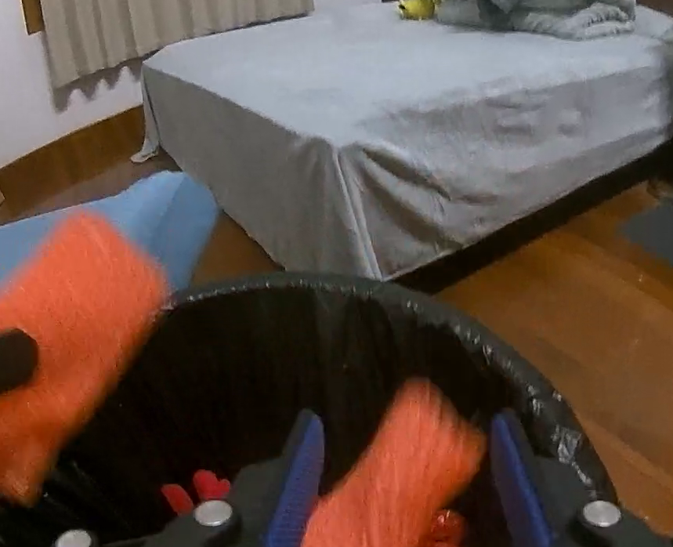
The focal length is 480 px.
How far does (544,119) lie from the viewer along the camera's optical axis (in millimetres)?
991

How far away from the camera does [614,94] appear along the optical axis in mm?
1099

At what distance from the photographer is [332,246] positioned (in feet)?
2.79

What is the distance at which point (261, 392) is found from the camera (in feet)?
1.09

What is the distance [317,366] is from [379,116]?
1.924 ft

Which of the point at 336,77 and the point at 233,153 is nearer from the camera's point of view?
the point at 336,77

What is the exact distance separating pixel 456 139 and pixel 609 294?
52.1 cm

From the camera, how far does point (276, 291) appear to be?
12.46 inches

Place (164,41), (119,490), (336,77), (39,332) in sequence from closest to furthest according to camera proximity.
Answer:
(39,332)
(119,490)
(336,77)
(164,41)

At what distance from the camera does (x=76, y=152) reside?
7.565ft

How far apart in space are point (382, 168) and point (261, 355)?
0.54 m

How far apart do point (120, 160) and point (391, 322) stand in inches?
91.13

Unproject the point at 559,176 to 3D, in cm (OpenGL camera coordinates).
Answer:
(54.8, 25.0, -108.5)

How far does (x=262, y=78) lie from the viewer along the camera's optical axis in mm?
1100

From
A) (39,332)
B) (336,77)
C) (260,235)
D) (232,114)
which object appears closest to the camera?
(39,332)

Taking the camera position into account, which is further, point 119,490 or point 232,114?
point 232,114

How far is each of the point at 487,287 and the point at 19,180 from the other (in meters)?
2.46

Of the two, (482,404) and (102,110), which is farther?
(102,110)

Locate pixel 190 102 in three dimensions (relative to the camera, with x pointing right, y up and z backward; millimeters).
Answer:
(-472, 538, -1401)

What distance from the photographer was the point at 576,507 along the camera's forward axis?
0.07m

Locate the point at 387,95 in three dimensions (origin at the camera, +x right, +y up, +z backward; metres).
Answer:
(0.085, 0.325, -0.831)

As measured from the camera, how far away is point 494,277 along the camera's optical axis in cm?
108.7

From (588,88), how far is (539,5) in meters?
0.51
